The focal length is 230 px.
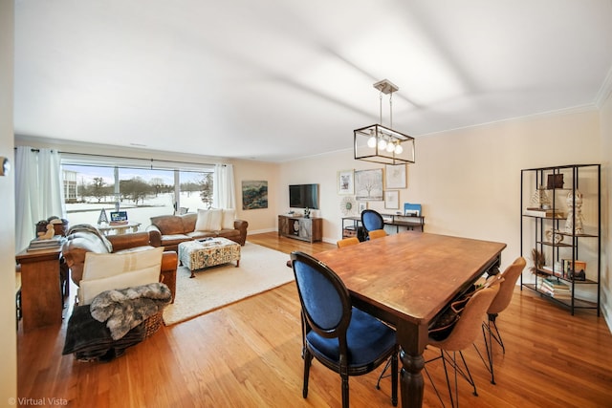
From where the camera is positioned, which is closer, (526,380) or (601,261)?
(526,380)

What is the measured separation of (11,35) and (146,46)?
67 centimetres

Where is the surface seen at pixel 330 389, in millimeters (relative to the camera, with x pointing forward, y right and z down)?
(1522, 164, 1247)

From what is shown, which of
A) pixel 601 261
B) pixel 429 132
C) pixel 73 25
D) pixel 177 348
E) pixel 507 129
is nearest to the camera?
pixel 73 25

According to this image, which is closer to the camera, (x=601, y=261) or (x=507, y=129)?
(x=601, y=261)

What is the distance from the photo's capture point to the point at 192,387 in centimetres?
153

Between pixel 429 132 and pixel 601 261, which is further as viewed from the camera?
pixel 429 132

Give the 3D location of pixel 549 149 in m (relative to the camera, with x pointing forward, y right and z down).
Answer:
(2.92, 3.14, -0.70)

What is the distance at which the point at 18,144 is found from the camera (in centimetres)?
393

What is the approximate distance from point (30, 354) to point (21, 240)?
11.1ft

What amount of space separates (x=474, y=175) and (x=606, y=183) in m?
1.25

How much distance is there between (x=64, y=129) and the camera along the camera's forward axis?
11.5 feet

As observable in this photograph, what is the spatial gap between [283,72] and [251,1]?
2.36 ft

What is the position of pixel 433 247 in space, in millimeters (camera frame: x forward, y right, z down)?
(2129, 1200, 414)

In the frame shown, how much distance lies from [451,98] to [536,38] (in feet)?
3.21

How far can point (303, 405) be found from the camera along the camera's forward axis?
4.60 ft

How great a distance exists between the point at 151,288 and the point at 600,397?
10.9ft

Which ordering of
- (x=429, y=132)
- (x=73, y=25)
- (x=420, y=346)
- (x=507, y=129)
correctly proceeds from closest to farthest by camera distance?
1. (x=420, y=346)
2. (x=73, y=25)
3. (x=507, y=129)
4. (x=429, y=132)

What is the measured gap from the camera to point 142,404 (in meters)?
1.40

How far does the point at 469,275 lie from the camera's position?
143 cm

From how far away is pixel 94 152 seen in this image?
4613mm

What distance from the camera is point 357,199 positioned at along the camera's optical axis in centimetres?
524

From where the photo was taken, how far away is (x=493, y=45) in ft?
5.14
